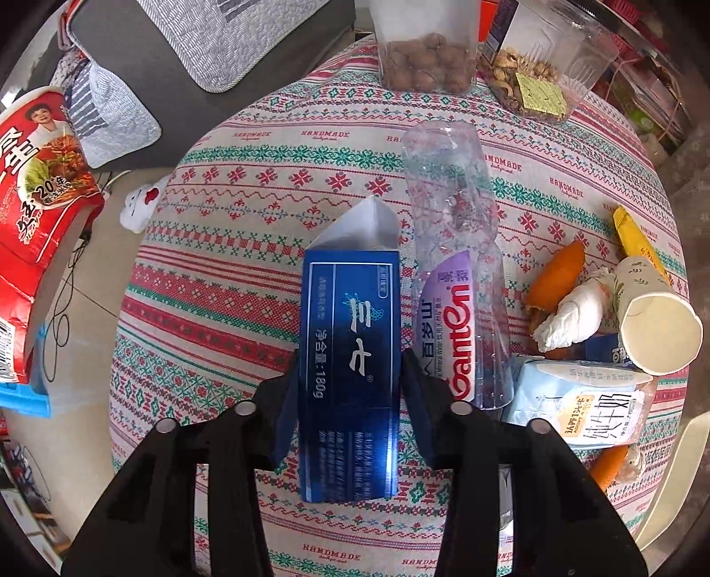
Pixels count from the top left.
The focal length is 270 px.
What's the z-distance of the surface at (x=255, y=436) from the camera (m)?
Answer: Estimated at 0.069m.
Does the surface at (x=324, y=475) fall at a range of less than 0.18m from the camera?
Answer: Yes
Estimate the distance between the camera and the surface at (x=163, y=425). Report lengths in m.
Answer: Somewhere near 0.062m.
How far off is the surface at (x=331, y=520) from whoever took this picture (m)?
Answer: The surface at (x=331, y=520) sits about 0.130m away.
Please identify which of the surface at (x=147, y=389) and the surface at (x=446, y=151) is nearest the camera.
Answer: The surface at (x=446, y=151), by the look of it.
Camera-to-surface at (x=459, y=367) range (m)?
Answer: Roughly 0.100m from the viewpoint.
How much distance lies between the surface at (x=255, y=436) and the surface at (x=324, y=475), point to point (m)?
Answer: Close to 0.041m.
